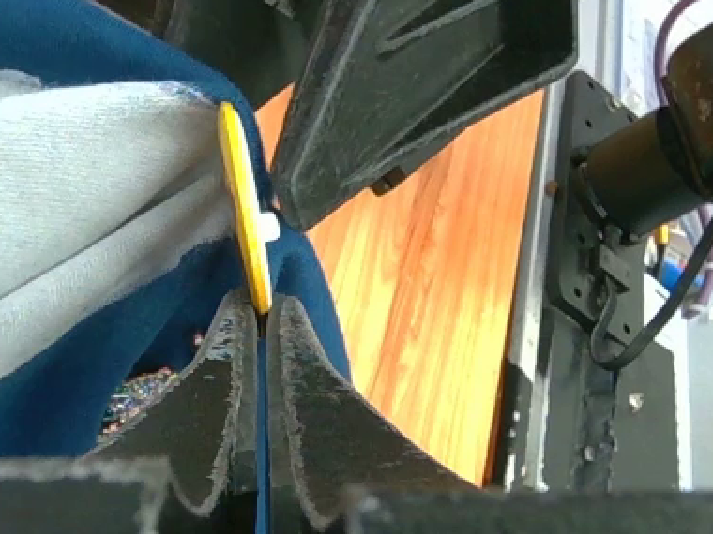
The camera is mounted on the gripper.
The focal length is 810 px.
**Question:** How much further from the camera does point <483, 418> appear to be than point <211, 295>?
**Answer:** 9.2 inches.

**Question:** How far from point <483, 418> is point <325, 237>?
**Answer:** 4.4 inches.

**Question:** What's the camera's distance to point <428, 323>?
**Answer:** 15.4 inches.

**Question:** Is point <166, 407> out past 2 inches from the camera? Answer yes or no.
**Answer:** Yes.

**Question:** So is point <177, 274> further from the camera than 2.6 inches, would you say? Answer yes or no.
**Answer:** Yes.

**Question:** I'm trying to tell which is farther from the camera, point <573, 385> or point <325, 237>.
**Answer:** Point <573, 385>.

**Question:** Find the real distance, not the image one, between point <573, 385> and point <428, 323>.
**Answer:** 4.0 inches.

